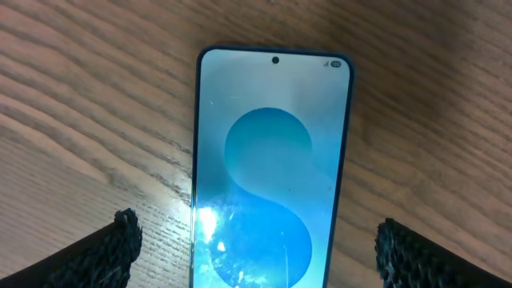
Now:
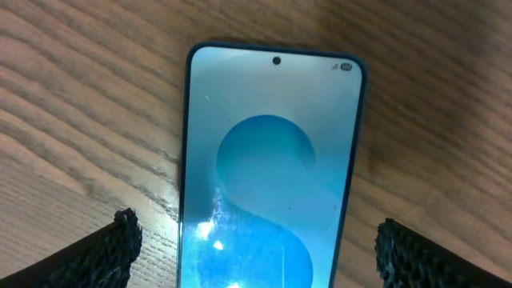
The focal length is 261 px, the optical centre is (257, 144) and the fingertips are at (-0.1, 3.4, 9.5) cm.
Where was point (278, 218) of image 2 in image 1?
[280, 200]
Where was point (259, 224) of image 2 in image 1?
[263, 204]
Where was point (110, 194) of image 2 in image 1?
[130, 182]
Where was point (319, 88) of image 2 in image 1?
[313, 83]
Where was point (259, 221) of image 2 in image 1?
[263, 201]
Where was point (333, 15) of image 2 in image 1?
[323, 19]
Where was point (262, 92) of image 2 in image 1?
[263, 87]
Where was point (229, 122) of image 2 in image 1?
[235, 115]
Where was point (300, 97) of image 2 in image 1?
[296, 91]
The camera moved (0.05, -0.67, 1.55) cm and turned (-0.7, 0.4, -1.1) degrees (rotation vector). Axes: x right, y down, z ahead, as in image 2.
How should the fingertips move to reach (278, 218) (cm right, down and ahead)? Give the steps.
Match in image 1: (280, 200)
Lens distortion: small
Without the rotation = (280, 200) rotated by (0.7, -0.4, 1.1) degrees = (277, 197)
Parallax in y = 197 − 218 = -21 px
Pixels from centre = 197 − 144 = 53 px
Depth = (focal length × move down − pixels from centre × move ahead) / parallax = (261 × (-0.67) − 53 × 1.55) / (-21) = (-174.87 − 82.15) / (-21) = -257.02 / (-21) = 12.2 cm
Right of the camera = (x − centre x) × depth / focal length = (278 − 257) × 12.2 / 261 = 1.0 cm
Down from the camera = (y − centre y) × depth / focal length = (218 − 144) × 12.2 / 261 = 3.5 cm
From the fingertips = (right, down, depth) − fingertips = (1.0, 3.5, 12.2) − (-0.1, 3.4, 9.5) = (1.1, 0.1, 2.7) cm
Between the fingers? no
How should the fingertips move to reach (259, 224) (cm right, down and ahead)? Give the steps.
Match in image 1: (263, 204)
Lens distortion: small
Without the rotation = (263, 204) rotated by (0.7, -0.4, 1.1) degrees = (260, 201)
Parallax in y = 201 − 224 = -23 px
Pixels from centre = 201 − 144 = 57 px
Depth = (focal length × move down − pixels from centre × move ahead) / parallax = (261 × (-0.67) − 57 × 1.55) / (-23) = (-174.87 − 88.35) / (-23) = -263.22 / (-23) = 11.4 cm
Right of the camera = (x − centre x) × depth / focal length = (259 − 257) × 11.4 / 261 = 0.1 cm
Down from the camera = (y − centre y) × depth / focal length = (224 − 144) × 11.4 / 261 = 3.5 cm
From the fingertips = (right, down, depth) − fingertips = (0.1, 3.5, 11.4) − (-0.1, 3.4, 9.5) = (0.2, 0.1, 1.9) cm
Between the fingers? no
